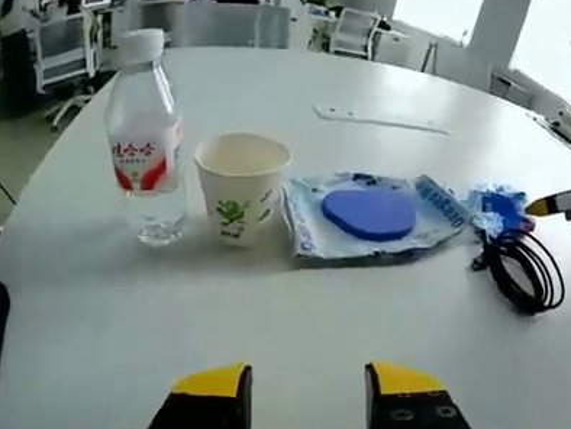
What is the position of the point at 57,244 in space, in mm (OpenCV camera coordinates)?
(-225, 25, 238)

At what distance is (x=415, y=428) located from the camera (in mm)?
66

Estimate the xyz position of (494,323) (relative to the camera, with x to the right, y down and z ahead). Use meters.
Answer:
(0.197, 0.102, 0.226)

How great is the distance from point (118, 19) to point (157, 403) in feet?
17.951

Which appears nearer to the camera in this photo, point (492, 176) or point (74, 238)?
point (74, 238)

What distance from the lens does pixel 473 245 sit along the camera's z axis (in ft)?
1.011

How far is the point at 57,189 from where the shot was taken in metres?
0.296

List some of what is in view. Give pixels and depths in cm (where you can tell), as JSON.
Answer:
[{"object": "clear water bottle", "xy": [145, 141]}, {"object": "coiled black cable", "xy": [523, 267]}, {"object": "pale paper cup", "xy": [241, 187], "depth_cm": 21.7}, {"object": "clear plastic pouch", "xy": [310, 234]}, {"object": "white table", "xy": [97, 322], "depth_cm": 19.1}]

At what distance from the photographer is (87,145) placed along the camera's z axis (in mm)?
371

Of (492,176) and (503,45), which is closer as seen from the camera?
(492,176)

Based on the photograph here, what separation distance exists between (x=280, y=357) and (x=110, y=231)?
0.195 meters

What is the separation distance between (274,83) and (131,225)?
19.57 inches

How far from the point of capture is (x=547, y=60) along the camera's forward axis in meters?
1.677

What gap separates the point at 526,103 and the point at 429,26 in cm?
191.1

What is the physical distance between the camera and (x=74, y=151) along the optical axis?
35.9 cm

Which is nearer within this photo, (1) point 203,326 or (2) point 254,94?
(1) point 203,326

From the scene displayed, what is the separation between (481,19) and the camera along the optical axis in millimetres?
2222

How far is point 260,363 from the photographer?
18.9cm
